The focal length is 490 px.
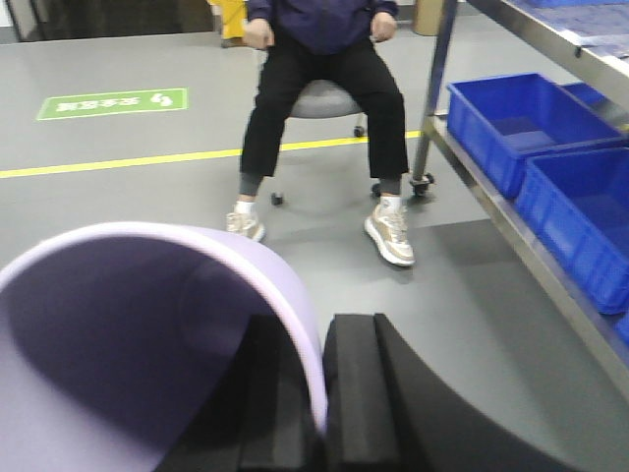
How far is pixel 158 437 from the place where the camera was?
14.5cm

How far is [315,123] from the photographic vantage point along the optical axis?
257.4 centimetres

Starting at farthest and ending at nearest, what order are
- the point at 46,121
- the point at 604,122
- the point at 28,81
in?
the point at 28,81
the point at 46,121
the point at 604,122

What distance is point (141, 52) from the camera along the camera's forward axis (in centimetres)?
336.9

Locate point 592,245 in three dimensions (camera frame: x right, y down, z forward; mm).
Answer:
(627, 60, 1089)

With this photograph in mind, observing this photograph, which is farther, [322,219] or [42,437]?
[322,219]

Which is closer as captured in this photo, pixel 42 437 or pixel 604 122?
pixel 42 437

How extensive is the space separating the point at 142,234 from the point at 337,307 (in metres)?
1.531

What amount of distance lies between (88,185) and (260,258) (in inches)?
87.17

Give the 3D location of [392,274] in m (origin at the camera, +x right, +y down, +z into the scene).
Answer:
(0.289, 0.200, 1.723)

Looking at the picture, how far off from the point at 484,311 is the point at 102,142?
1.913 metres

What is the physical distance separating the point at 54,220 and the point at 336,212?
3.657 ft

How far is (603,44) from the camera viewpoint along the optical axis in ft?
3.318

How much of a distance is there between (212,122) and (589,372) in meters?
2.018

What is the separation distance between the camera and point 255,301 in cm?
18.3

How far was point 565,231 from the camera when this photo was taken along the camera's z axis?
1174 millimetres

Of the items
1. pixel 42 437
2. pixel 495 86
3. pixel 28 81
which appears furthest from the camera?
pixel 28 81

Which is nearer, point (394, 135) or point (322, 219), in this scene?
point (394, 135)

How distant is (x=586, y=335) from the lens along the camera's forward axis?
1.083m

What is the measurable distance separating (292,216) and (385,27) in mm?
807

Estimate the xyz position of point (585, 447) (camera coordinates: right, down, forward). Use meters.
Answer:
(0.707, 0.592, 1.254)

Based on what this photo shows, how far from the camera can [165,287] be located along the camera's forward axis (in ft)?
0.568

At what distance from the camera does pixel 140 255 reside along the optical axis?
0.142 m
